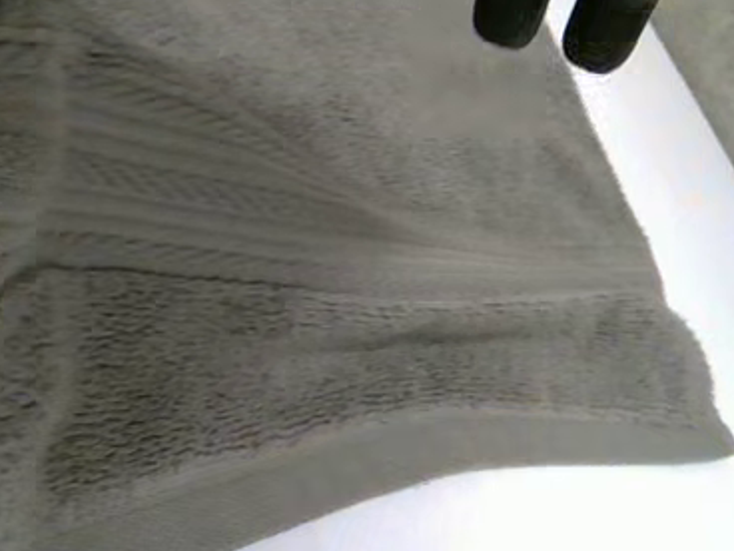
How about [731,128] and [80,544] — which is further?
[731,128]

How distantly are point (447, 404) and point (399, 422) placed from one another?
25 mm

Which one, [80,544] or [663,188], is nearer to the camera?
[80,544]

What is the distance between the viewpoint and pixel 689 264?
47.5 cm

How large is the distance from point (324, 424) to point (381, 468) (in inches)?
0.95

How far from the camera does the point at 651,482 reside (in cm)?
33.3

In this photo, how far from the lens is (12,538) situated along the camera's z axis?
152 millimetres

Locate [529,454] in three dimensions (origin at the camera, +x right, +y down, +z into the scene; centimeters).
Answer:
(5.6, 6.2, 28.5)

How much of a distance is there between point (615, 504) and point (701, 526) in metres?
0.061

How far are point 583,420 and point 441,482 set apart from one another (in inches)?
3.59

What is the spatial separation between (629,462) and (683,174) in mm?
279

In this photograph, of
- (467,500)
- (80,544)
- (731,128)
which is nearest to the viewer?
(80,544)

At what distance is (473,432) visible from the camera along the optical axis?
0.267 meters

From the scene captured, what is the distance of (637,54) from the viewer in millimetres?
595

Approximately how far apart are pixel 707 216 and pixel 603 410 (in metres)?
0.263

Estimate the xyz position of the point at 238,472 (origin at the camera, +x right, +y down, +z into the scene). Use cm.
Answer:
(-3.2, 4.8, 19.6)

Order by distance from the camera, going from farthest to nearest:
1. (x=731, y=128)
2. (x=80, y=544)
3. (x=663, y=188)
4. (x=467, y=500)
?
(x=731, y=128) > (x=663, y=188) > (x=467, y=500) > (x=80, y=544)

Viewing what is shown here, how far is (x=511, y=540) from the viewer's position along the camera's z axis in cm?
26.1

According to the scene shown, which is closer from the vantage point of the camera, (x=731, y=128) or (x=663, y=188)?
(x=663, y=188)

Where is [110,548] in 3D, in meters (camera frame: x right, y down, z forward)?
(-0.055, 0.058, 0.166)

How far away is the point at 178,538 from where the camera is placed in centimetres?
17.8

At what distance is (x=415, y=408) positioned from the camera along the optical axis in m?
0.252

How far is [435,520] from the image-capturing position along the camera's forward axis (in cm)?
24.1
